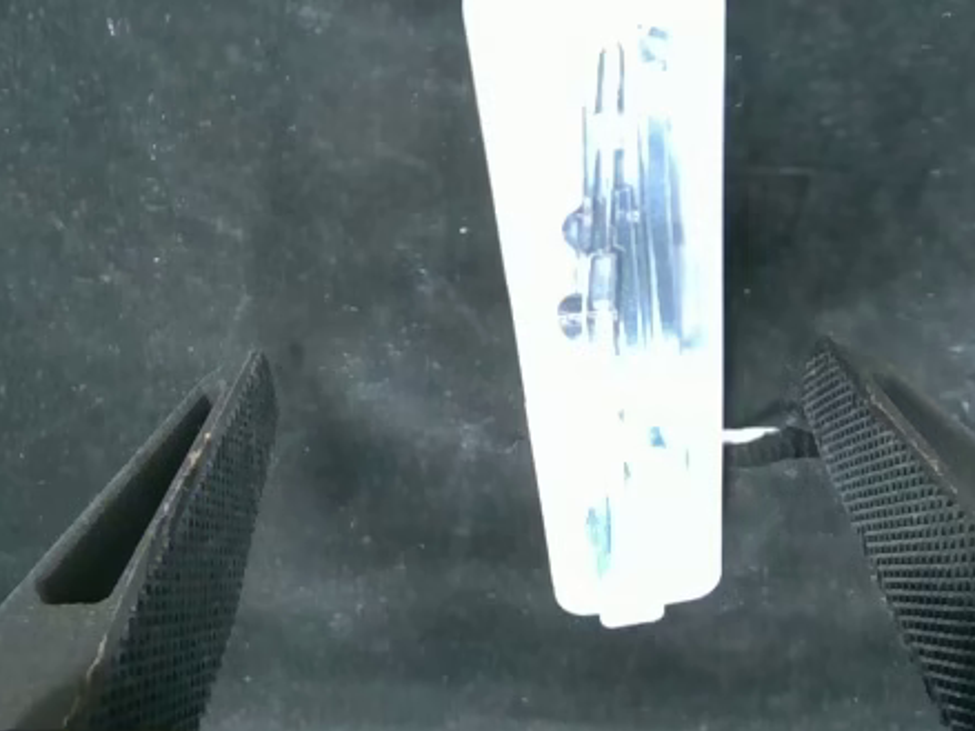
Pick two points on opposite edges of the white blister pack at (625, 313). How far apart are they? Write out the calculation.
Actual size ≈ 3.6 cm
Opposite edges: (514, 313), (720, 313)
Size in the image = 720 - 514 = 206 px
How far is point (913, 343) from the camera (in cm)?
13.9
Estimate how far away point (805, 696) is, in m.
0.193
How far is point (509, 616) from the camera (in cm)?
17.1
